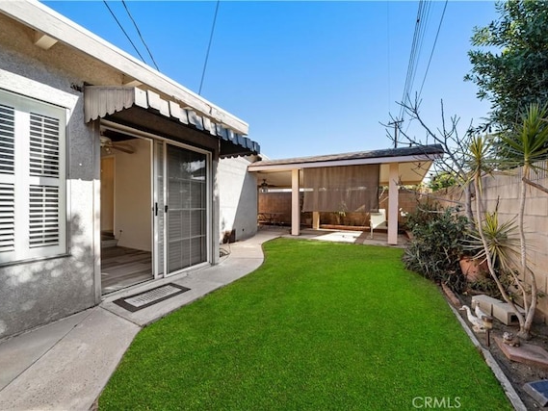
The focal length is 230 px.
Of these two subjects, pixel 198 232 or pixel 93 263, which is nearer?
pixel 93 263

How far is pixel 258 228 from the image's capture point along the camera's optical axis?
43.8ft

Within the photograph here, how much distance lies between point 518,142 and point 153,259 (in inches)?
225

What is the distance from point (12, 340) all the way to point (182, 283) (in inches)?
86.5

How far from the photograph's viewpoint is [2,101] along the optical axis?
2.52 m

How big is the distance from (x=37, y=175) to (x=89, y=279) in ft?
5.03

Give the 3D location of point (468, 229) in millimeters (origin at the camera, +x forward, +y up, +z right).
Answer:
(3915, -405, 3261)

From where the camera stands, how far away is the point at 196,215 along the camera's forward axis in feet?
17.4

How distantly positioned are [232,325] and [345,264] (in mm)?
3704

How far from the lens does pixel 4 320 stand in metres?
2.48

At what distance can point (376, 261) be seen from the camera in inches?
240

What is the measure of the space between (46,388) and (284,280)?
3472 mm

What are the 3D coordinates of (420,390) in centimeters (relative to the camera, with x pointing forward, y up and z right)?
(196, -156, 123)

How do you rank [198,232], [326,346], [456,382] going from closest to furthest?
[456,382]
[326,346]
[198,232]

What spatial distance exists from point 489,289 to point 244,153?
5.46 m

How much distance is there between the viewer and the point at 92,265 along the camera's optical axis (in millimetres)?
3309

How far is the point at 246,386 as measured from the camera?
197 cm

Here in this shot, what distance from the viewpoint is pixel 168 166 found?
14.9 ft

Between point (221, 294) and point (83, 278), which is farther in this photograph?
point (221, 294)

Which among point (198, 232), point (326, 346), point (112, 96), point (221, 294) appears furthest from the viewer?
point (198, 232)

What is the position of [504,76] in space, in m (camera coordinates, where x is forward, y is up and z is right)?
(4.15, 2.29, 4.08)

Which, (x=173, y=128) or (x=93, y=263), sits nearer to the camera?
(x=93, y=263)

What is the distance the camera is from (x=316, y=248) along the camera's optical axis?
770cm
